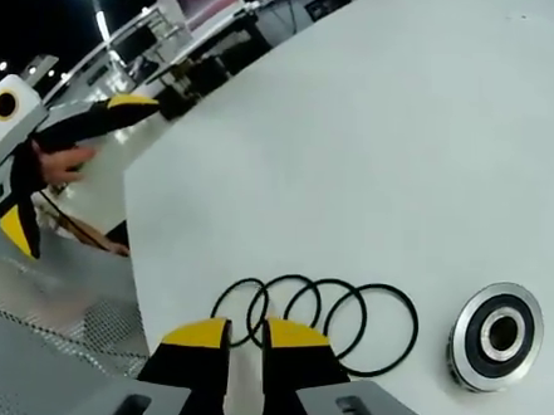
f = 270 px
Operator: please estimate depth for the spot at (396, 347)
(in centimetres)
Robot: 9.5 centimetres
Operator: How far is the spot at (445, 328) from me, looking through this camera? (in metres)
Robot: 0.089 metres
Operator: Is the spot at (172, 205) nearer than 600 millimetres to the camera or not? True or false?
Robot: true
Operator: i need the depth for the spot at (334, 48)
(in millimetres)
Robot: 352 millimetres
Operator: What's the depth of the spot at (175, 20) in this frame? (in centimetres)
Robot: 372.2 centimetres
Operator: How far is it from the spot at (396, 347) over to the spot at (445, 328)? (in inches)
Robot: 0.9 inches
